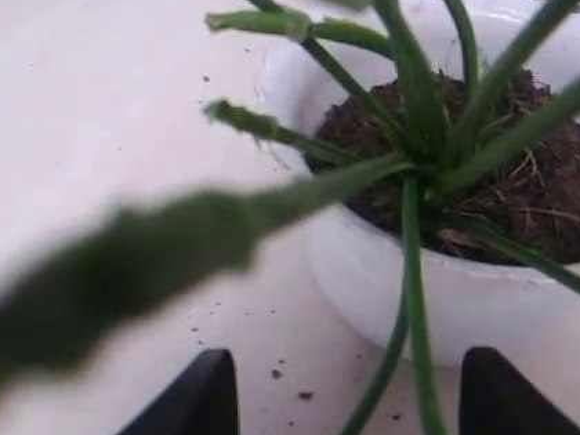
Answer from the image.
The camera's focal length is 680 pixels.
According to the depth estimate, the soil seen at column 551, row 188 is 191 mm from the camera.
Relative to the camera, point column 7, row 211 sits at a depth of 264 mm.
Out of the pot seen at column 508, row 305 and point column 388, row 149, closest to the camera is the pot seen at column 508, row 305.
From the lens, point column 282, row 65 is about 200 mm away.
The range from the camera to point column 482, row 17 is 220 mm.
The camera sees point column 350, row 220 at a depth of 158 mm.
